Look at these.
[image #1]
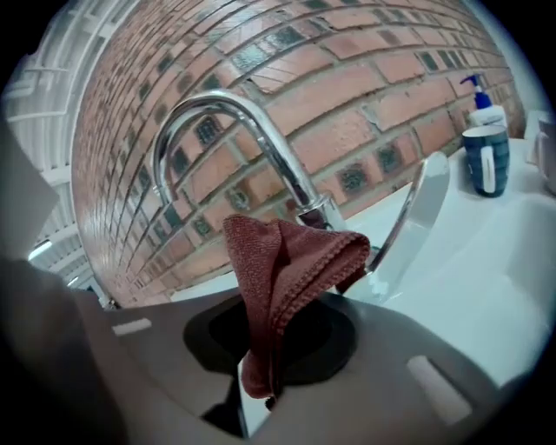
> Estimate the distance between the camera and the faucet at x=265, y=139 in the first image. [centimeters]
10cm.
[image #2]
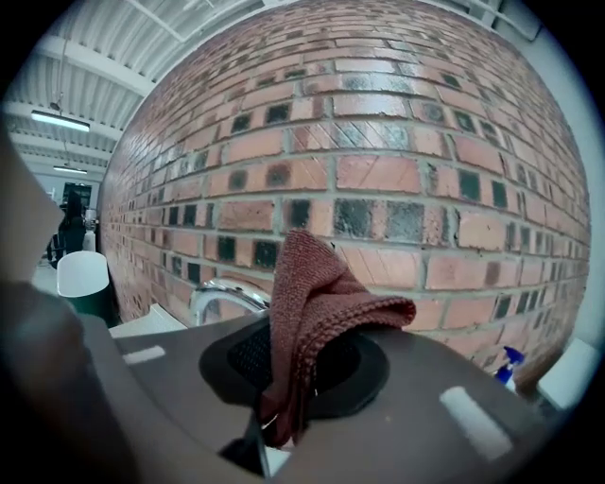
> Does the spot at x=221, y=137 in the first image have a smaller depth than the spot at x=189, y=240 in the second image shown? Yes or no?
Yes.
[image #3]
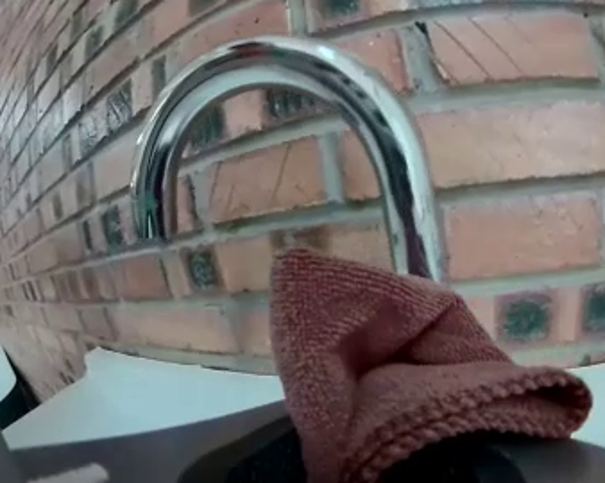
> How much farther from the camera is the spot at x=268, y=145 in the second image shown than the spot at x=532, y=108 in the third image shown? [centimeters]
8cm.
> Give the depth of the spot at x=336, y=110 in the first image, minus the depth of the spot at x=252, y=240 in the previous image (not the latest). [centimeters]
-8cm.
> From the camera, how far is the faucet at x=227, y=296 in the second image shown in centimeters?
12cm.
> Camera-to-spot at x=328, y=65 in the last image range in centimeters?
9cm.
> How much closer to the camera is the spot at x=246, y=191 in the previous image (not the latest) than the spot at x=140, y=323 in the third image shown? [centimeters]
11cm.
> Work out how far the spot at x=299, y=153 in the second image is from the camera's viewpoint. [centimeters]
19cm.
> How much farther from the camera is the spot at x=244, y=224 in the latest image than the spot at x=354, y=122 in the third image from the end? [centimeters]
8cm.
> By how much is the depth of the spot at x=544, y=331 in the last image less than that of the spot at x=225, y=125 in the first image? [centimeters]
3cm.
